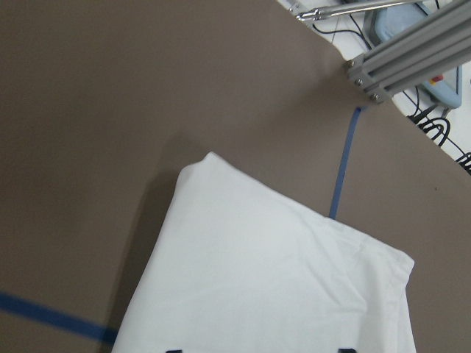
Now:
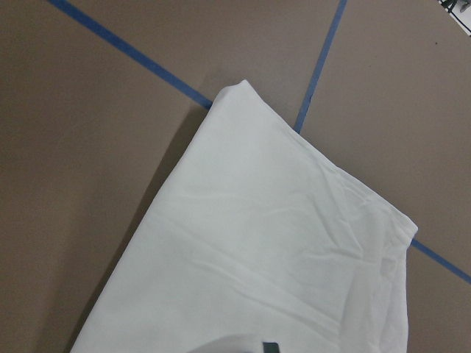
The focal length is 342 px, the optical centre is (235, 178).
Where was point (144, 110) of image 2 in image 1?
out of view
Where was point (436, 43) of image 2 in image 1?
[435, 186]
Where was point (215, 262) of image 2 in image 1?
out of view
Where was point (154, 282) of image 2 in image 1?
out of view
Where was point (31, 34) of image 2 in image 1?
out of view
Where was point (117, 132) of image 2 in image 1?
out of view
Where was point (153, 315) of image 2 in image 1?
out of view
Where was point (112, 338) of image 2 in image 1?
out of view
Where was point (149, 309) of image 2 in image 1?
out of view
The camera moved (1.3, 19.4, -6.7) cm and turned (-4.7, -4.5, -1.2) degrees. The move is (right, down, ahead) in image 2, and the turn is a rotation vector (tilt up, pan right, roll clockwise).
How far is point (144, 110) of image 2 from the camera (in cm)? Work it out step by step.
Same point in image 1: out of view, so can't triangulate
Depth by eye ≈ 30.4 cm
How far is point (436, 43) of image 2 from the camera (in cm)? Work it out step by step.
Same point in image 1: (435, 186)
Lens distortion: small
Corrected for the turn = (435, 186) rotated by (4.7, 4.5, 1.2) degrees = (473, 162)
Disparity in y = 162 − 43 = 119 px
Pixels from centre = 162 − 178 = -16 px
Depth = (focal length × move down − pixels from centre × move ahead) / disparity = (342 × 19.4 − (-16) × (-6.7)) / 119 = (6634.8 − 107.2) / 119 = 6527.6 / 119 = 54.9 cm
